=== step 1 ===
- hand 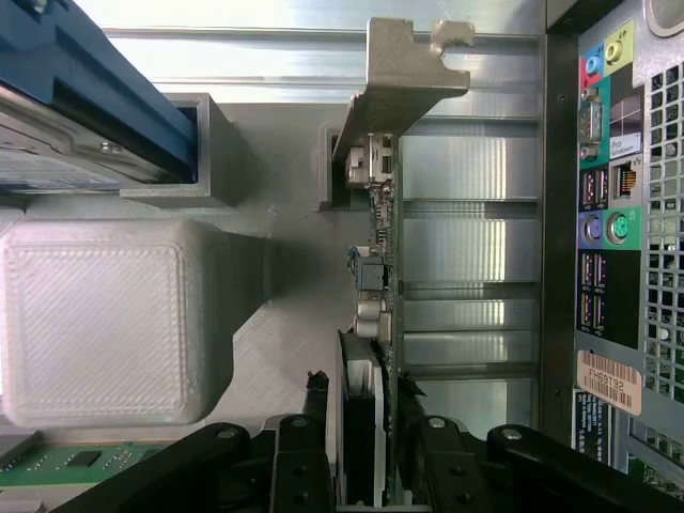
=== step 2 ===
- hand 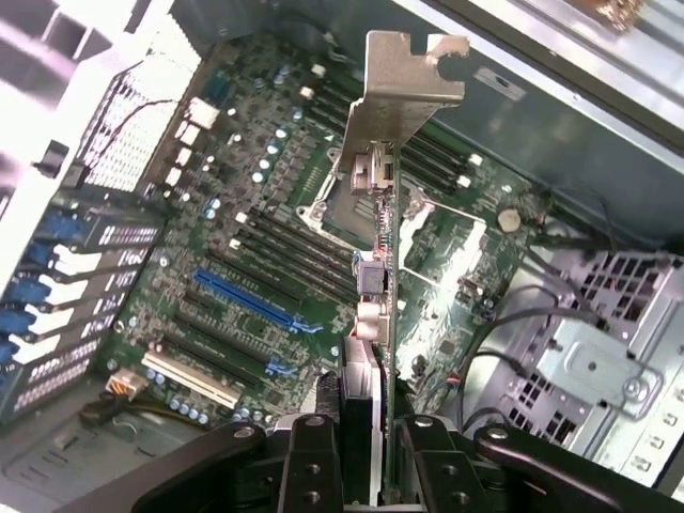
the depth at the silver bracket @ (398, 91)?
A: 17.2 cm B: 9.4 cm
B
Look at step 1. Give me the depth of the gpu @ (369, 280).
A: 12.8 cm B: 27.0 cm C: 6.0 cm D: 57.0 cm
A
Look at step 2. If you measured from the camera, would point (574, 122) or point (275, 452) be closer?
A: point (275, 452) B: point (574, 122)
A
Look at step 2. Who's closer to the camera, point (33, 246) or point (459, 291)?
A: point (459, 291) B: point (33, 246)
B
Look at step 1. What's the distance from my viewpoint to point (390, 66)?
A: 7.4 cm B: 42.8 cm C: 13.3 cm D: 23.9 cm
A
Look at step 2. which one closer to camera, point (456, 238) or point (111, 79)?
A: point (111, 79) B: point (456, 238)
A
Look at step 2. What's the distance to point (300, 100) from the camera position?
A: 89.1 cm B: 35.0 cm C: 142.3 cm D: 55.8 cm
B
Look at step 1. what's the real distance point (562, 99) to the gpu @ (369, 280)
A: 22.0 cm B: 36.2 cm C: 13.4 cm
C
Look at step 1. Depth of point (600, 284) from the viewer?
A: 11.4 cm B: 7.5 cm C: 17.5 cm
C
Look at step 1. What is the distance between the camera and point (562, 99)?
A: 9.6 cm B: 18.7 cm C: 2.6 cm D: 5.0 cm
B
